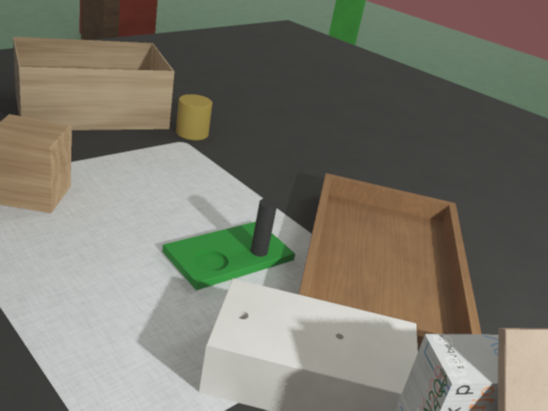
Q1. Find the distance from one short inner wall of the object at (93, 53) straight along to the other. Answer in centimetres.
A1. 18.3 cm

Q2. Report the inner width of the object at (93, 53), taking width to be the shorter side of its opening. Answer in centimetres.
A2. 11.3 cm

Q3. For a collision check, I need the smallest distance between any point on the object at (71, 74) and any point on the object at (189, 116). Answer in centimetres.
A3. 1.0 cm

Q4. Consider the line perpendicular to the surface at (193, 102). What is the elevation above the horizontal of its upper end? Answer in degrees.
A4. 88 degrees

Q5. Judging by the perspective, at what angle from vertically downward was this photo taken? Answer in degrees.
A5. 60 degrees

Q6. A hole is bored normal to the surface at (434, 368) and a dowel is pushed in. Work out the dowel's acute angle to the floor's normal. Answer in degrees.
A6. 90 degrees

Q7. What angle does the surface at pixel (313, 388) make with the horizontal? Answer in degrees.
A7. 90 degrees

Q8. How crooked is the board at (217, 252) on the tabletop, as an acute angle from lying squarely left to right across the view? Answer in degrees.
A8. 37 degrees

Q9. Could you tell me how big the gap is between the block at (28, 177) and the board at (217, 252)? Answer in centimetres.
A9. 12.1 cm

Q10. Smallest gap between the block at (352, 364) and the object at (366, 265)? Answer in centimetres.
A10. 0.6 cm

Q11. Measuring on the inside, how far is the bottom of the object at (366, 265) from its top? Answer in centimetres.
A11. 2.3 cm

